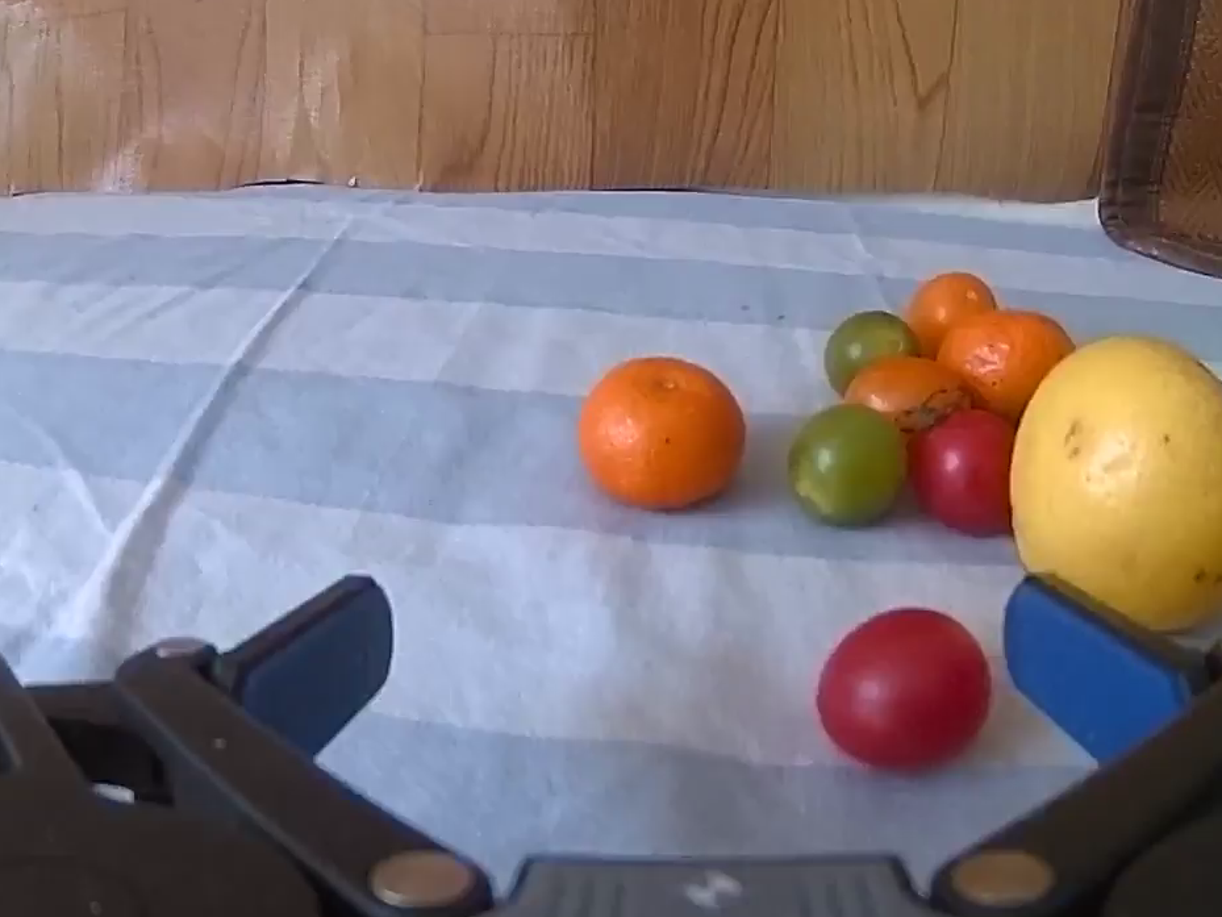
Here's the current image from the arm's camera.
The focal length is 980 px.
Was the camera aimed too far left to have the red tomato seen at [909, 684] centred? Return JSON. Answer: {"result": "yes"}
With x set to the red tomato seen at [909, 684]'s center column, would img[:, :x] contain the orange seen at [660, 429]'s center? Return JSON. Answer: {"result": "yes"}
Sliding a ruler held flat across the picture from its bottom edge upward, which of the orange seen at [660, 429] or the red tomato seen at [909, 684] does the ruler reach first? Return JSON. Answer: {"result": "the red tomato"}
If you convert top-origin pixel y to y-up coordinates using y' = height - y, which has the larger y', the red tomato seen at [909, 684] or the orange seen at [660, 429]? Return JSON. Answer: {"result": "the orange"}
